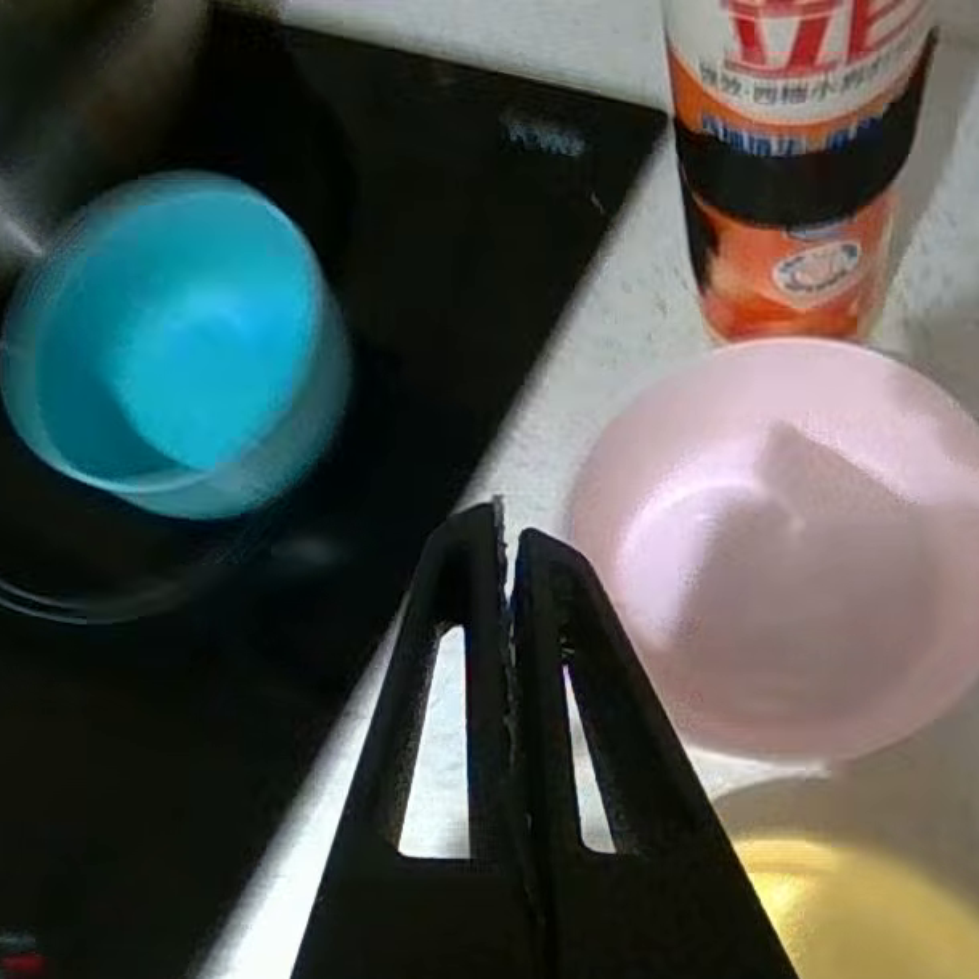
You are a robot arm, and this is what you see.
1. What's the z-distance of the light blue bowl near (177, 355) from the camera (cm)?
39.8cm
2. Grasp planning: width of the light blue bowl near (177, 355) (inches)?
4.9in
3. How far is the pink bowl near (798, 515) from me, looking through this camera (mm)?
325mm
